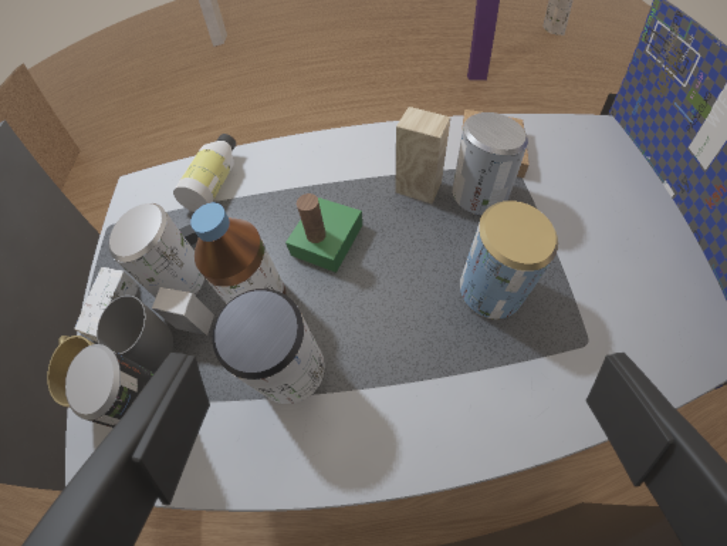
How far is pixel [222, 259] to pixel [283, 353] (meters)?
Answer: About 0.098m.
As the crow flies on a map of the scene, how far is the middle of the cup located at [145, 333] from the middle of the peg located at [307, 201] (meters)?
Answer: About 0.232m.
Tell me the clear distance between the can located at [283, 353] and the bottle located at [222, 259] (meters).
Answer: About 0.023m.
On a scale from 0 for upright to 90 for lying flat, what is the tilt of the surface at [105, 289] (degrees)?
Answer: About 89°.
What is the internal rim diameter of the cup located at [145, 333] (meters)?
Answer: About 0.065m.
